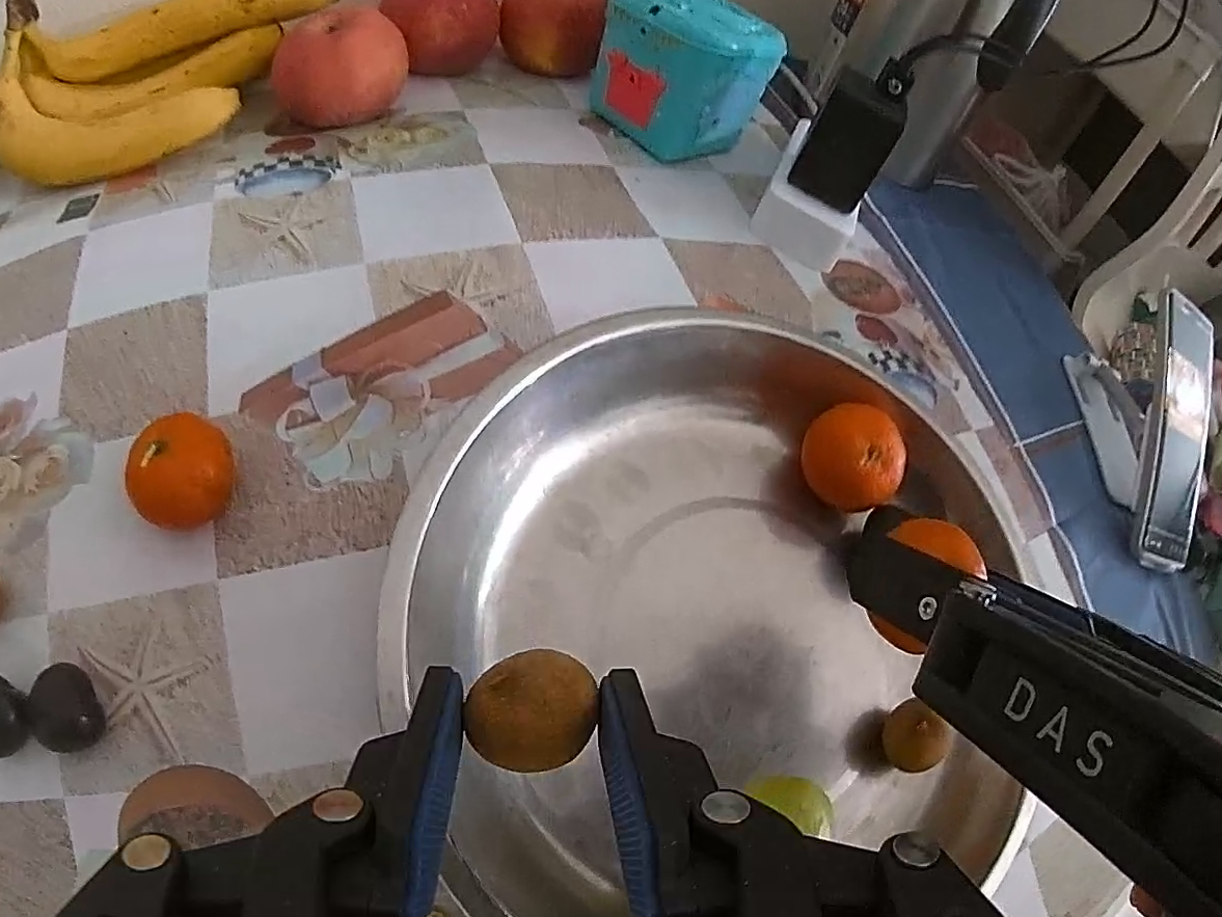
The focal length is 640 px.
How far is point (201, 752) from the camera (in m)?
0.16
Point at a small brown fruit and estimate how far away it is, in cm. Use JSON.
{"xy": [531, 711], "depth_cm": 11.6}
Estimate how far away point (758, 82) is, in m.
0.27
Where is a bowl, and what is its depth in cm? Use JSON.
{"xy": [409, 556], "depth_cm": 16.2}
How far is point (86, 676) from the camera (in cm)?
15.8
